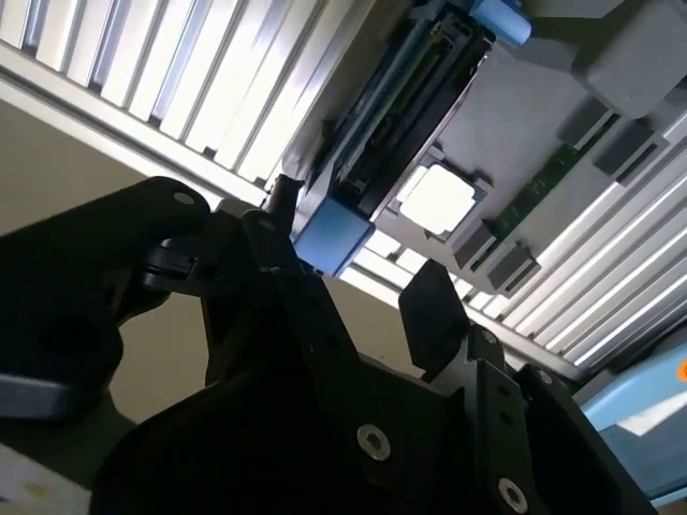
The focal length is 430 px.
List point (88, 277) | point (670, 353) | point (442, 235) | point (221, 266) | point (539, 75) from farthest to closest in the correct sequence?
point (670, 353) > point (442, 235) > point (539, 75) > point (221, 266) > point (88, 277)

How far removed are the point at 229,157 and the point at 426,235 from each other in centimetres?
15.5

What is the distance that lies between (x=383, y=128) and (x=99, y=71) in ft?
0.764

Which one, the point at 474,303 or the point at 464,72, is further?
the point at 474,303

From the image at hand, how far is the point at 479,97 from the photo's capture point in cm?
26.9

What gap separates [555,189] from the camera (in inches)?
10.83

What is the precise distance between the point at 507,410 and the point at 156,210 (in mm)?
86

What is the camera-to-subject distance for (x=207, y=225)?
105mm

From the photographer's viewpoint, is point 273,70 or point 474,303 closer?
point 273,70

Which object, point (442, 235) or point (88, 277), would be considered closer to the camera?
point (88, 277)

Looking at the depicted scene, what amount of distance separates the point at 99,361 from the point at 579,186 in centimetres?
31.9

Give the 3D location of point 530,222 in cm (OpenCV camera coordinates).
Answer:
(14.0, -2.4, 31.4)

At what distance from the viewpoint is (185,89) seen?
0.278 meters

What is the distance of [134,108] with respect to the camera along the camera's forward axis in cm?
28.6

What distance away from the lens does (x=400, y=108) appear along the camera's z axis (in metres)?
0.135

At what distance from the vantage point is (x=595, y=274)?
1.134 ft

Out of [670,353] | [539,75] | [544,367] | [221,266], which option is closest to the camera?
[221,266]

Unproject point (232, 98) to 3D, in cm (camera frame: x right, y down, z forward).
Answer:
(-7.2, -10.4, 28.0)

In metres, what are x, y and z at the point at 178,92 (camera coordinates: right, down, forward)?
(-0.108, -0.108, 0.280)

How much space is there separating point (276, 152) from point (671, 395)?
0.392m

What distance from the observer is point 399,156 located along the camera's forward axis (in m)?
0.140

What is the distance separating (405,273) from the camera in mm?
350

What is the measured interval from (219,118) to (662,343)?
0.413 metres
